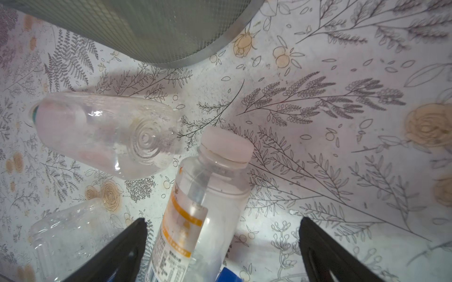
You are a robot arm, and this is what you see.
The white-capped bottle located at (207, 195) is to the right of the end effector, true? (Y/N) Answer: N.
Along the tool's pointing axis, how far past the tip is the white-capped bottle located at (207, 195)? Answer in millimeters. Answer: 14
